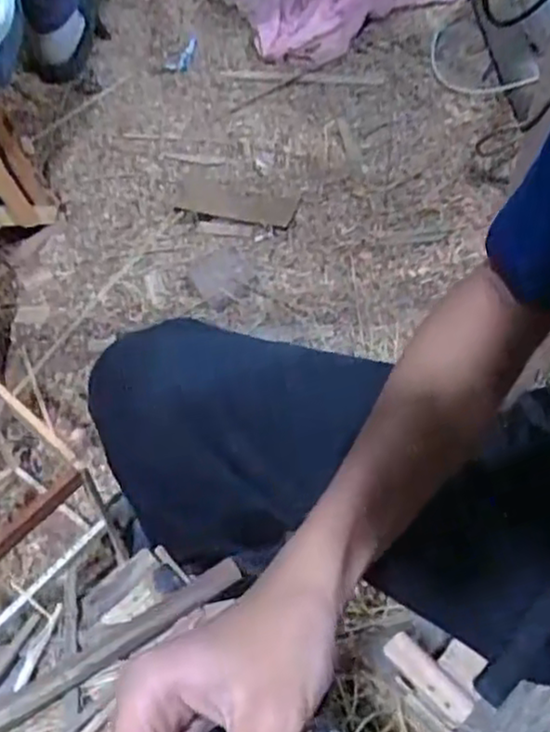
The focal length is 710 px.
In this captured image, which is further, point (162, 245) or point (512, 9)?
point (512, 9)

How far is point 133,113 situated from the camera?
1.370 meters

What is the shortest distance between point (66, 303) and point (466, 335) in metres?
0.870

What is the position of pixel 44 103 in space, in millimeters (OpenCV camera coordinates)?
(-435, -495, 1387)

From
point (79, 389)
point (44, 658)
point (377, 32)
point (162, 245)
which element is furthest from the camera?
point (377, 32)

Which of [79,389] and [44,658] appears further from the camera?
[79,389]

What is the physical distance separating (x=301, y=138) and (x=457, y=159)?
272 mm

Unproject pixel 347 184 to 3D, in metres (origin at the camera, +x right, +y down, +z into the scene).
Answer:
(0.120, -0.300, 1.188)

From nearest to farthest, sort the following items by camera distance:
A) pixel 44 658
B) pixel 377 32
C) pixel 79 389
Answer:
pixel 44 658 → pixel 79 389 → pixel 377 32

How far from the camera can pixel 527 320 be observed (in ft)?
1.281

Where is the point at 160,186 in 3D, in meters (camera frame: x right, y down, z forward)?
(-0.196, -0.308, 1.245)

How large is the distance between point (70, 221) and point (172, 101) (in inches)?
12.75

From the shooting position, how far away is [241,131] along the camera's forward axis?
1.291 metres

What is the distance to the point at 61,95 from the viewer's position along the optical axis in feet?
4.586

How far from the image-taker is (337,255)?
1.129 metres

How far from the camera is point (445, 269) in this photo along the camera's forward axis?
3.578ft

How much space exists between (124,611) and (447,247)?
760 millimetres

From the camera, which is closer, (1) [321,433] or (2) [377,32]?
(1) [321,433]

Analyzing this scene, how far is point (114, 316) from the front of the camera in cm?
112.1

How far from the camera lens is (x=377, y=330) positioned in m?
1.068

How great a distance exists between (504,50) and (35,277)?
0.869 metres

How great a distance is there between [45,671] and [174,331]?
10.93 inches

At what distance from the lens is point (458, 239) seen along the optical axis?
43.17 inches
